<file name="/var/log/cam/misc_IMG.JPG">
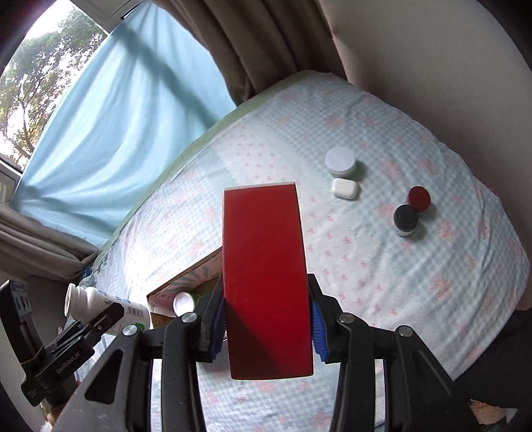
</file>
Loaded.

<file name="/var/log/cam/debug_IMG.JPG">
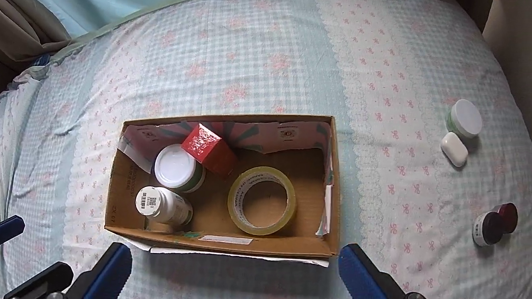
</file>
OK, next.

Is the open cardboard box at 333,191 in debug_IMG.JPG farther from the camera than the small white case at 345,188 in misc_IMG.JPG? no
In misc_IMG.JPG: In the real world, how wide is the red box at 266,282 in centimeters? approximately 4.0 centimetres
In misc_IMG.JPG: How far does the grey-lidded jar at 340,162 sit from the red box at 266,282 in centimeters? approximately 39.8 centimetres
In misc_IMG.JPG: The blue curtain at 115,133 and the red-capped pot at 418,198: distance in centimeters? approximately 111.2 centimetres
